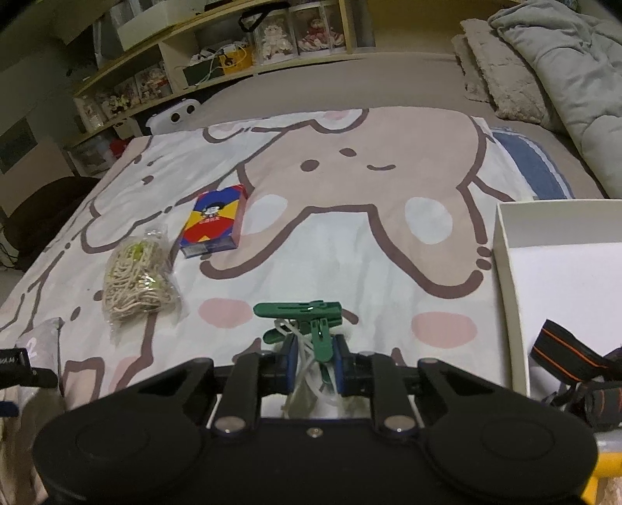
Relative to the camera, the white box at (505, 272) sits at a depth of 17.0 cm.
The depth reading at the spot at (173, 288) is 23.3 cm.
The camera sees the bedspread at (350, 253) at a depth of 24.5 cm.
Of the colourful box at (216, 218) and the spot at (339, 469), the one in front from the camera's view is the spot at (339, 469).
